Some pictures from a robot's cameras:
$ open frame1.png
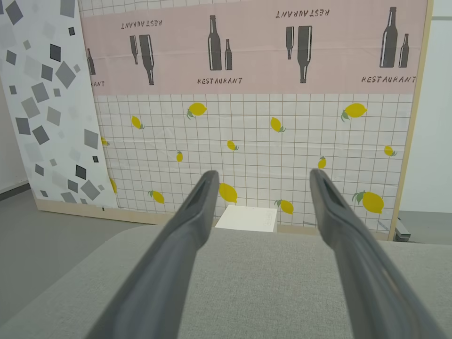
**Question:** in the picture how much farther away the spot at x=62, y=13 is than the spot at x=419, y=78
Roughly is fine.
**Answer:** About 26 cm

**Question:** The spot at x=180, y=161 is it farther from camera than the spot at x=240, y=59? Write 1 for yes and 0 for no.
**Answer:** 1

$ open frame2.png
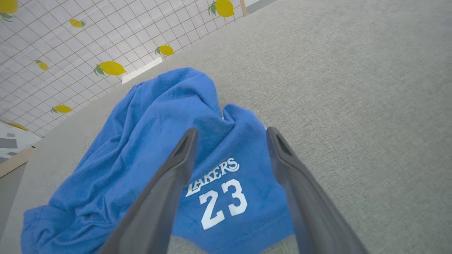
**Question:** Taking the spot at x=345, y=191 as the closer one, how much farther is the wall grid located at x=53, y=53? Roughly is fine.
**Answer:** About 50 cm

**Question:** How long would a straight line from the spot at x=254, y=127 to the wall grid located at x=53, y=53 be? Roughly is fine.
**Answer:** About 92 cm

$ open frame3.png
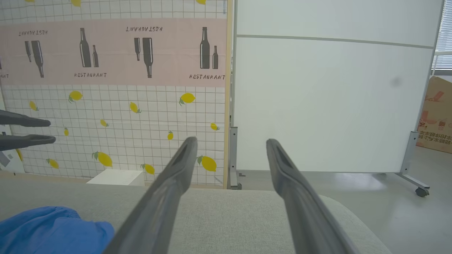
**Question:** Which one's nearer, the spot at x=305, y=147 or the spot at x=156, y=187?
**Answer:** The spot at x=156, y=187

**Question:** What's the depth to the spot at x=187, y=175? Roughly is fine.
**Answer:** About 9 cm

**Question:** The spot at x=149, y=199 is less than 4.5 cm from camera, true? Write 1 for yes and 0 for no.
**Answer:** 0

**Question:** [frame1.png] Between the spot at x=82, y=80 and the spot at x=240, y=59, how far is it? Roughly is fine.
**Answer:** About 68 cm

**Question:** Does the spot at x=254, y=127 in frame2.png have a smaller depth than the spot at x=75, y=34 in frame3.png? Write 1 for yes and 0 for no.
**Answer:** 1

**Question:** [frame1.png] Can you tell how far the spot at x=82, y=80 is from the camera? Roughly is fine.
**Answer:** About 101 cm

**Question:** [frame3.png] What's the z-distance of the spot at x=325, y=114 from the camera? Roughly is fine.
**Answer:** About 108 cm

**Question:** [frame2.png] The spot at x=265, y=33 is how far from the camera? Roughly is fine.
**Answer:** About 30 cm

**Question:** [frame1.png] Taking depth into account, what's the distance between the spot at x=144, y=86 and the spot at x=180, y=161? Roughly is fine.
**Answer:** About 33 cm

